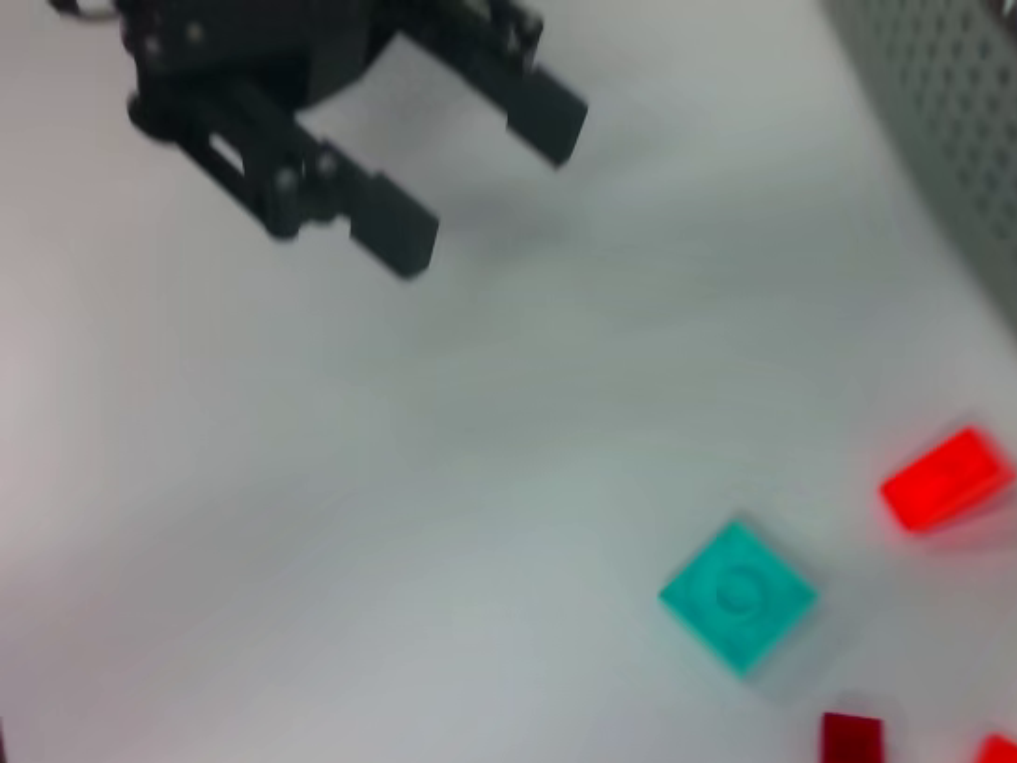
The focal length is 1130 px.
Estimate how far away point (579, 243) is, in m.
0.37
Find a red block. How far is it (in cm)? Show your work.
Position in the image: (963, 471)
Endpoints: (898, 516), (997, 449)
Size in the image = √((997 - 898)² + (516 - 449)²) = 120 px
Real size ≈ 3.2 cm
Depth = focal length × real size / size in the image = 1130 × 3.2 / 120 = 30.1 cm
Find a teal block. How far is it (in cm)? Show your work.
Position in the image: (736, 596)
Endpoints: (696, 555), (781, 637)
Size in the image = √((781 - 696)² + (637 - 555)²) = 118 px
Real size ≈ 3.2 cm
Depth = focal length × real size / size in the image = 1130 × 3.2 / 118 = 30.6 cm
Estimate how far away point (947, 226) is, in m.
0.34
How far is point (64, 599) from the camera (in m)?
0.33
